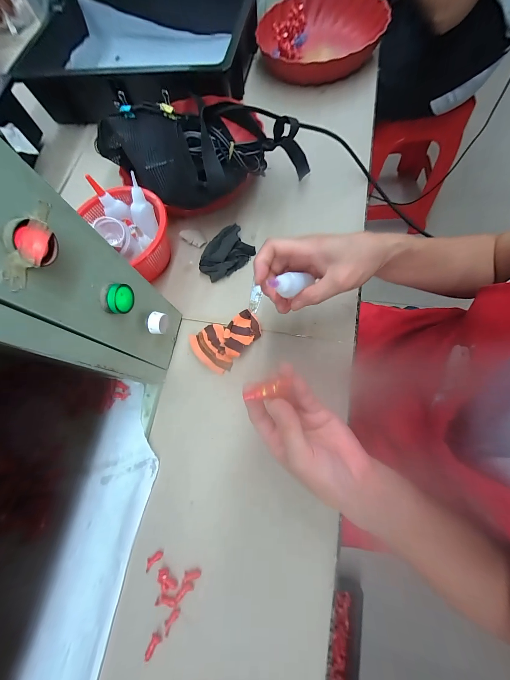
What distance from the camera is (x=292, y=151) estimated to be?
39.1cm

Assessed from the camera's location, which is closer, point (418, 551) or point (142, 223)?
point (418, 551)

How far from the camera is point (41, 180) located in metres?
0.169

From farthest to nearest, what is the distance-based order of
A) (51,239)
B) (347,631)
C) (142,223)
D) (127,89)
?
(347,631) → (127,89) → (142,223) → (51,239)

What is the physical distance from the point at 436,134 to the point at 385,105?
268mm

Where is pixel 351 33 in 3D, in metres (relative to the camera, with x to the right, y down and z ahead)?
(0.198, -0.631, 0.530)

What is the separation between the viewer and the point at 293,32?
0.516 metres

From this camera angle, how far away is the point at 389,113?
71.0 centimetres

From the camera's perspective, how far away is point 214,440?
32.6cm

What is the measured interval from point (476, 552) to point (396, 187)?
1630 mm

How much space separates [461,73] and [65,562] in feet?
4.003

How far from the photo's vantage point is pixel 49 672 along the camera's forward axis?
0.841 ft

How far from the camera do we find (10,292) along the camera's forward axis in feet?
0.524

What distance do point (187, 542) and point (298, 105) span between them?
771 mm

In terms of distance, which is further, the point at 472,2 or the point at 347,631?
the point at 347,631

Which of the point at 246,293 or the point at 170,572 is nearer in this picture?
the point at 170,572

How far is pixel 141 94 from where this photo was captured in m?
0.480

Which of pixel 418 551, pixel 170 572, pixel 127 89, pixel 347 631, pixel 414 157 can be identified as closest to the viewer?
pixel 418 551

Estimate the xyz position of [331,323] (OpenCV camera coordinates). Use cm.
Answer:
(10.5, -2.3, 35.3)

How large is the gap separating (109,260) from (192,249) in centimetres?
20.0

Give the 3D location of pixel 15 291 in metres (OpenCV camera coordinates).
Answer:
(-0.151, -0.030, 0.162)

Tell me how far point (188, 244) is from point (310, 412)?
0.327m

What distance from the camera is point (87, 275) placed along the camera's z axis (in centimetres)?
21.4
